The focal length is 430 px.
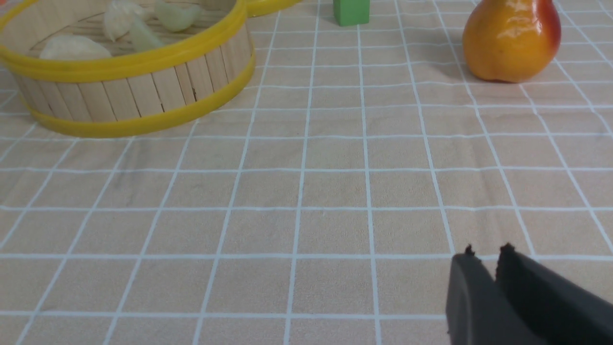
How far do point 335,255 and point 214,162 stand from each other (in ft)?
0.43

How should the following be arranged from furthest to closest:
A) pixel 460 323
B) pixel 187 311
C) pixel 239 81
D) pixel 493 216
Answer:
pixel 239 81 → pixel 493 216 → pixel 187 311 → pixel 460 323

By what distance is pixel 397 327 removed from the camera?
233 millimetres

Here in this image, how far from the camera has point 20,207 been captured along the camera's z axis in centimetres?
31.3

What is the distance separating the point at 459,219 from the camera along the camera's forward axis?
28.5 centimetres

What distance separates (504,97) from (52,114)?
0.39 meters

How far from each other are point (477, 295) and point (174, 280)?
0.21 meters

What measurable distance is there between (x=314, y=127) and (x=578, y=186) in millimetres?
200

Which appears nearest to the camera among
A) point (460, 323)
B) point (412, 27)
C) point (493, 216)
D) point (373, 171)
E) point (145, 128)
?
point (460, 323)

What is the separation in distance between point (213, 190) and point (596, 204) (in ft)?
0.86

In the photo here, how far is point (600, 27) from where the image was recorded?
0.47 meters

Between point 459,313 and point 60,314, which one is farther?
point 60,314

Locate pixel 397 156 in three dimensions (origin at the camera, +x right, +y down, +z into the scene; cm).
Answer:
(6.3, -1.9, 33.4)

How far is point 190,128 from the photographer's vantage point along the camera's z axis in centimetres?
37.4

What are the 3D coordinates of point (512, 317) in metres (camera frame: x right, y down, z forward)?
(0.039, 0.027, 0.086)

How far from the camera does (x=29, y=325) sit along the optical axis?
0.801 ft

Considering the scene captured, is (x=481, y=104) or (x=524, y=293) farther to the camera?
(x=481, y=104)

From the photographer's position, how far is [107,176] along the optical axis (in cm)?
33.3

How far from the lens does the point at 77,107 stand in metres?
0.35

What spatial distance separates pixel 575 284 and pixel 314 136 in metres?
0.21

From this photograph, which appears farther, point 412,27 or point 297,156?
point 412,27

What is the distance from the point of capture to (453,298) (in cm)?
9.6

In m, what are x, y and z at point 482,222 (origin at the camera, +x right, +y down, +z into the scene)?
(0.108, 0.027, 0.283)
